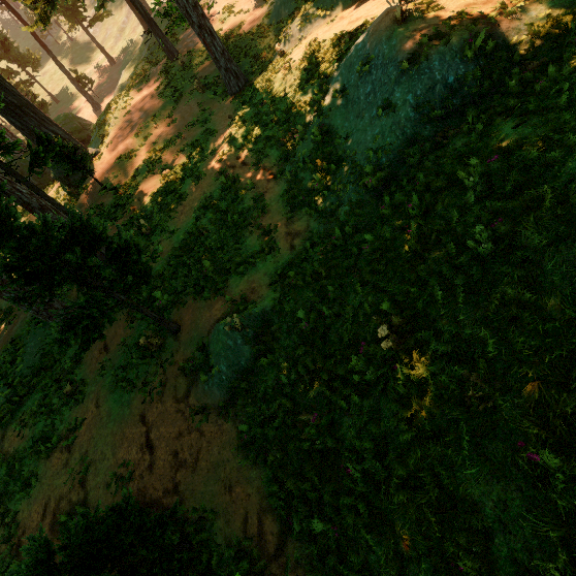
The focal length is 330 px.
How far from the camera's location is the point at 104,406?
10273mm

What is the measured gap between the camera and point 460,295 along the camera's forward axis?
14.4 feet

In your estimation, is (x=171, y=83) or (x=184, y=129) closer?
(x=184, y=129)

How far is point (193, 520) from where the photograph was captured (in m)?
7.60

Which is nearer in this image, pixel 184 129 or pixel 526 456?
pixel 526 456

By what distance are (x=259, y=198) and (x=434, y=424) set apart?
9.71 m

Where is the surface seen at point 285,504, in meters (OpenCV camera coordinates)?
(-0.04, 4.23, 6.74)

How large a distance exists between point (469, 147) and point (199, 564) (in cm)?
979

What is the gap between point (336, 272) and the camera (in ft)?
26.2

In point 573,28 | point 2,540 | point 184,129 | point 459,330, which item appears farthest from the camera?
point 184,129

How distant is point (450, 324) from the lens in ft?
14.2

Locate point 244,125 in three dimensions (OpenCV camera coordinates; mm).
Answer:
(-2015, -7551, 14929)

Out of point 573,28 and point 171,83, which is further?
point 171,83

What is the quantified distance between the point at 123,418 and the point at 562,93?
1222 centimetres

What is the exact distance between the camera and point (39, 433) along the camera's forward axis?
35.2 ft

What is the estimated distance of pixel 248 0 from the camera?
74.8 feet

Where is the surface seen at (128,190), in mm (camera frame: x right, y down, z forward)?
(-8470, -5242, 17496)

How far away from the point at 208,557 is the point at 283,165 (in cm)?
1150

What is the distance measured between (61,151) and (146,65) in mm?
16922

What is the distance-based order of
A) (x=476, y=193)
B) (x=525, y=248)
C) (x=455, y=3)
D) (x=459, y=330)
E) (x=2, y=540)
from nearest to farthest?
(x=525, y=248) < (x=459, y=330) < (x=476, y=193) < (x=455, y=3) < (x=2, y=540)

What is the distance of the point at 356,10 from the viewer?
13243mm

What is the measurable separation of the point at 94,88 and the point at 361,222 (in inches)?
1959

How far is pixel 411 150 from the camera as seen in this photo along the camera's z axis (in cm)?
755
